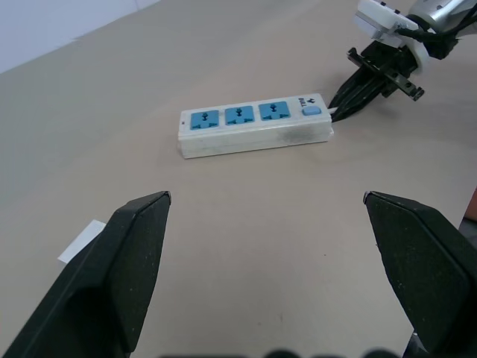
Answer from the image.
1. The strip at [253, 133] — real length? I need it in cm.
From one end to the other, the strip at [253, 133] is roughly 17 centimetres.
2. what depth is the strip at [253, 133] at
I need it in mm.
Relative to the camera, the strip at [253, 133] sits at a depth of 326 millimetres.
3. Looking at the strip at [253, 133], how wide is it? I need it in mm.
Edge to edge, the strip at [253, 133] spans 57 millimetres.
